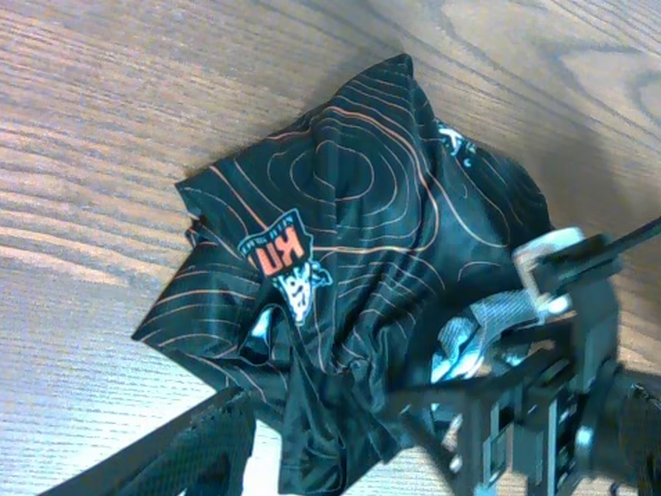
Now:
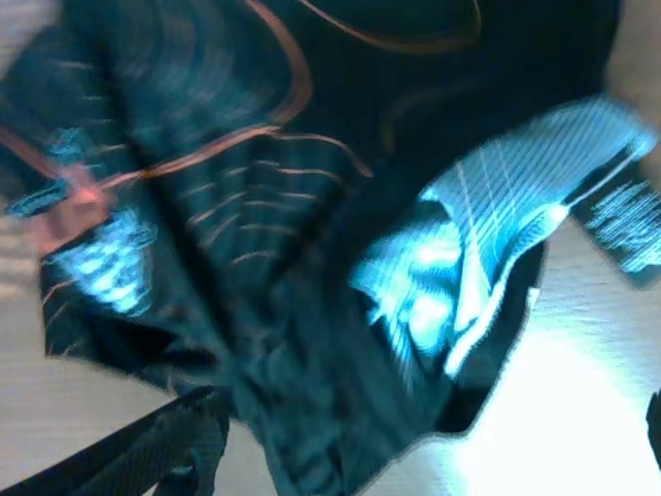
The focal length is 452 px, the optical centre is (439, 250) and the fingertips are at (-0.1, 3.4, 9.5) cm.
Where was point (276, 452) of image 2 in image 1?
[303, 448]
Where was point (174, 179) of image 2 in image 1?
[349, 257]
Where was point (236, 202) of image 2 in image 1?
[366, 279]
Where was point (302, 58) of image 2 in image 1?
[439, 225]
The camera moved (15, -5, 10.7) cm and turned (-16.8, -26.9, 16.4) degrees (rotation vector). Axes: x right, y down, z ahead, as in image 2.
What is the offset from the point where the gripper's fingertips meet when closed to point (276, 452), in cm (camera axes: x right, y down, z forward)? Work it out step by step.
In image 1: (303, 448)
Lens distortion: small
Corrected for the turn = (303, 448) rotated by (16.8, 26.9, -16.4) degrees = (559, 301)
Disparity in x = 559 - 276 = 283 px
Pixels from centre = 559 - 439 = 120 px
Depth = (focal length * move right - pixels from centre * move ahead) / disparity = (452 * 15 - 120 * 10.7) / 283 = (6780 - 1284) / 283 = 5496 / 283 = 19.4 cm
Right of the camera: about -7.1 cm
Down from the camera: about 8.8 cm
From the fingertips = (right, down, depth) - fingertips = (-7.1, 8.8, 19.4) - (-0.1, 3.4, 9.5) = (-7.0, 5.4, 9.9) cm
Would the fingertips close on that exact spot? no
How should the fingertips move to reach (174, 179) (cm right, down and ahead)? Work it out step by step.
In image 1: (349, 257)
Lens distortion: small
Corrected for the turn = (349, 257) rotated by (16.8, 26.9, -16.4) degrees = (550, 114)
Disparity in x = 550 - 174 = 376 px
Pixels from centre = 550 - 439 = 111 px
Depth = (focal length * move right - pixels from centre * move ahead) / disparity = (452 * 15 - 111 * 10.7) / 376 = (6780 - 1187.7) / 376 = 5592.3 / 376 = 14.9 cm
Right of the camera = (x - centre x) * depth / focal length = (174 - 439) * 14.9 / 452 = -8.7 cm
Down from the camera = (y - centre y) * depth / focal length = (179 - 250) * 14.9 / 452 = -2.3 cm
From the fingertips = (right, down, depth) - fingertips = (-8.7, -2.3, 14.9) - (-0.1, 3.4, 9.5) = (-8.6, -5.7, 5.4) cm
Would the fingertips close on that exact spot? no
